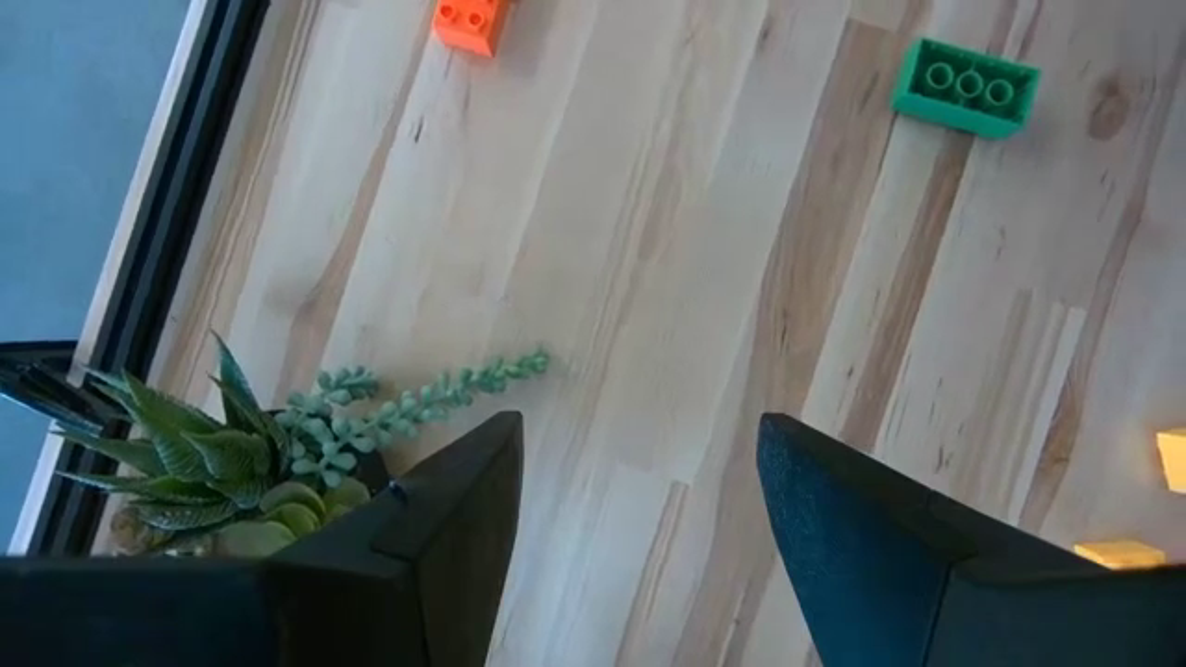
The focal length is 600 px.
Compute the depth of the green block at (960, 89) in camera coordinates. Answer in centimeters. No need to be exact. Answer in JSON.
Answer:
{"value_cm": 31}
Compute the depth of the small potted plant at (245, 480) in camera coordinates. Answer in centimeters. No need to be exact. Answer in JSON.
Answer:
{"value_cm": 25}
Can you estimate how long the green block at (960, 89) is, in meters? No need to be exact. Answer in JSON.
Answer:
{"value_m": 0.07}
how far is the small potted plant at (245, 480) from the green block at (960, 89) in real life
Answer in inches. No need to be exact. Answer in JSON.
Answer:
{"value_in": 15}
